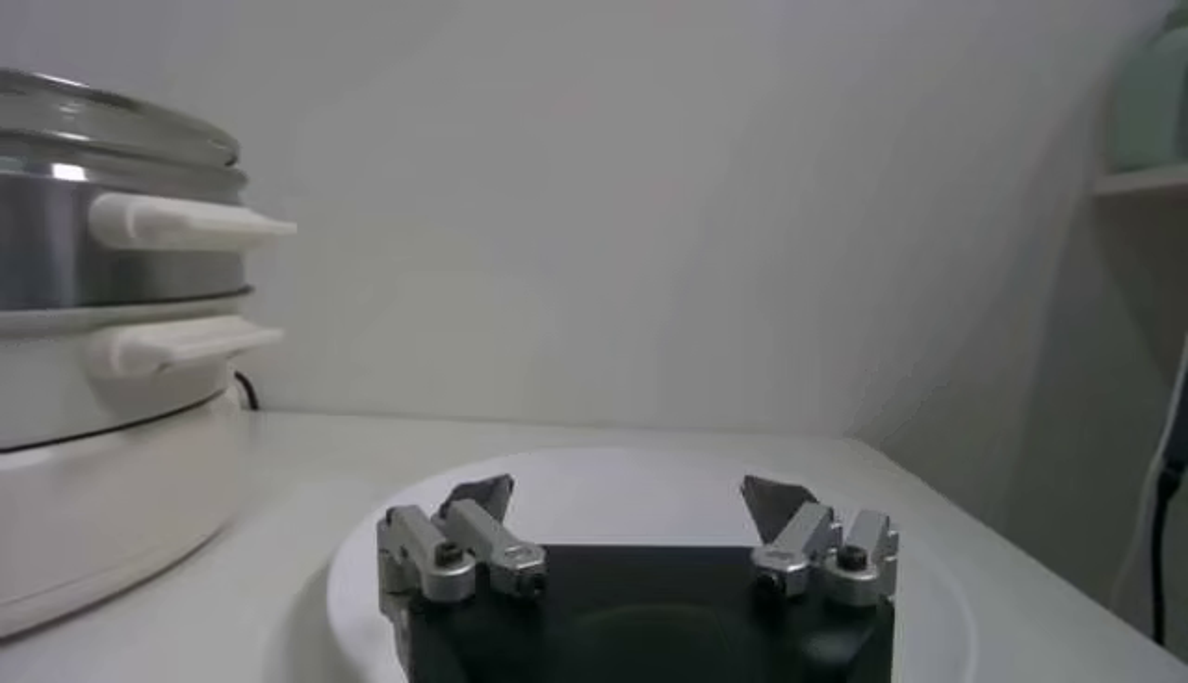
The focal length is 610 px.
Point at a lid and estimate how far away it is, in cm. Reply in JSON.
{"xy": [56, 112], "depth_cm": 25.2}
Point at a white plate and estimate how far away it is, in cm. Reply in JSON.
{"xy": [624, 496], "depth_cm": 45.2}
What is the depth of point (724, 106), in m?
0.610
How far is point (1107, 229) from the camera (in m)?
0.650
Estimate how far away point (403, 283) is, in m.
0.630
